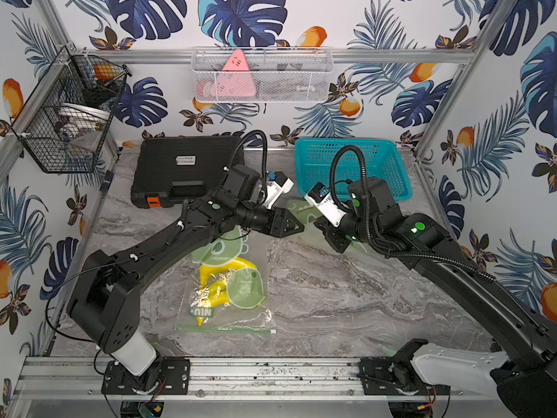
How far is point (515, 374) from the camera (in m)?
0.449
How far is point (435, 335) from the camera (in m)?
0.822
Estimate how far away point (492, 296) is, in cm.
44.2
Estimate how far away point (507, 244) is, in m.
0.840
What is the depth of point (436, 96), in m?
1.085
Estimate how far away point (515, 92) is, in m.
0.811
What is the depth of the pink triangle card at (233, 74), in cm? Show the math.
Real size ≈ 13.1 cm
Edges: (233, 50), (233, 97)
Size in pixels = 97 − 50 = 47 px
Focal length ≈ 320 px
Distance from the camera = focal length × real size ÷ size in pixels = 320 × 13.1 ÷ 47 = 89.2 cm
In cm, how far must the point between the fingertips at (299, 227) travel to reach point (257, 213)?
13.1
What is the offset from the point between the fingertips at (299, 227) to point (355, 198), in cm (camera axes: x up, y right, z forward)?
7.6, 7.2, -19.6
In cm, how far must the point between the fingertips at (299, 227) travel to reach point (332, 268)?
25.1
